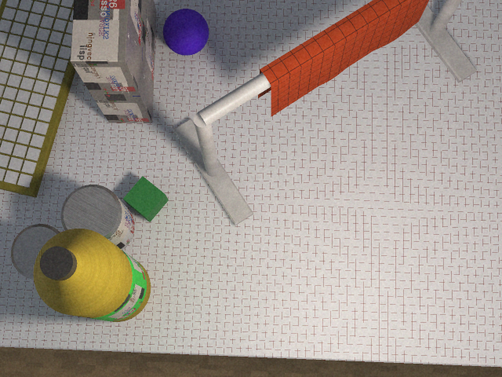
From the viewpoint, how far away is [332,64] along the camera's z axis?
2.642 feet

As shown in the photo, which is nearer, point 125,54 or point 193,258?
point 125,54

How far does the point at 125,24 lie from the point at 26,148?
280 millimetres

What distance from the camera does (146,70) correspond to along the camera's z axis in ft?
3.063

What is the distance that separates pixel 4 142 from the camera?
0.972m

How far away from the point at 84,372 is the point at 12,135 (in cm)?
83.9

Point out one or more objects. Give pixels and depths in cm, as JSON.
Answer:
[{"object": "ball", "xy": [186, 31], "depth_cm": 96.0}, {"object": "bottle", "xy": [90, 277], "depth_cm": 68.2}]

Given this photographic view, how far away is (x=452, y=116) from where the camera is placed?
3.281ft

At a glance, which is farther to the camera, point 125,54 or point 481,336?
point 481,336

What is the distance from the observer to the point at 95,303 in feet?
2.312

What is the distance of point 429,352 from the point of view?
3.055 feet

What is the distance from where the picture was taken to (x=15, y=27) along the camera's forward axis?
100.8cm

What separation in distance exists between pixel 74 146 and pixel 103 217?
17.6cm

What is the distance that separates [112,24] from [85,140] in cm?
24.7

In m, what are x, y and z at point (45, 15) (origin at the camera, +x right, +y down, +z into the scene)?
(-0.294, -0.247, 1.015)

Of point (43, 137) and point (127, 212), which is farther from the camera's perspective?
point (43, 137)

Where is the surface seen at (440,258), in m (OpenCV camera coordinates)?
(0.255, 0.095, 0.957)

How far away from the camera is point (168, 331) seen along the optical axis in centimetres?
93.5
